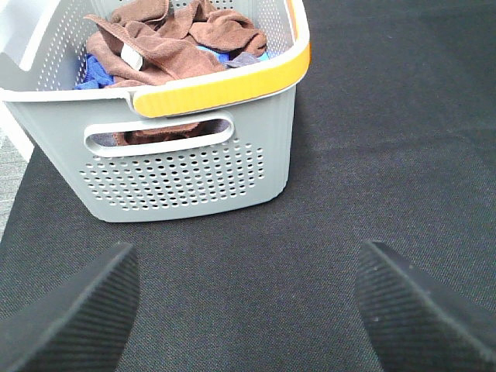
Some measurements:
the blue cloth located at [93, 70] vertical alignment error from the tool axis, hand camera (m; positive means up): 0.016
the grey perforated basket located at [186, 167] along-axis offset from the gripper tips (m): 0.230
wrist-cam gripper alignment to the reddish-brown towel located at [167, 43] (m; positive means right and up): (-0.085, 0.051)
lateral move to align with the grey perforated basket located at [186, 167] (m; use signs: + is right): -0.052
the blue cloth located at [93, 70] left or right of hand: left
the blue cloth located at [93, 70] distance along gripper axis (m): 0.404
